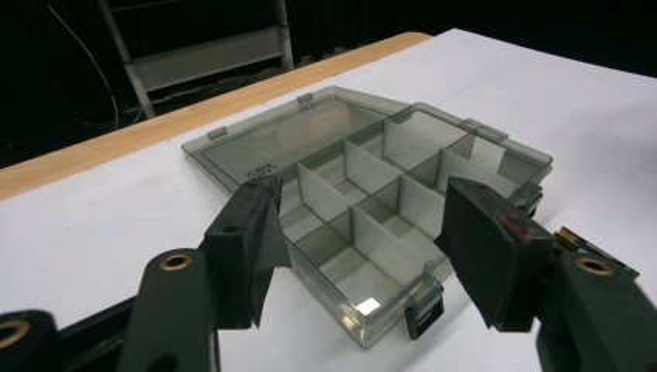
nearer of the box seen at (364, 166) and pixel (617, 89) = box seen at (364, 166)
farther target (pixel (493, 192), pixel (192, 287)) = pixel (493, 192)
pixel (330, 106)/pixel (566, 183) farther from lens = pixel (330, 106)
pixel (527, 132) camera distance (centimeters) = 36
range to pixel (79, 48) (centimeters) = 135
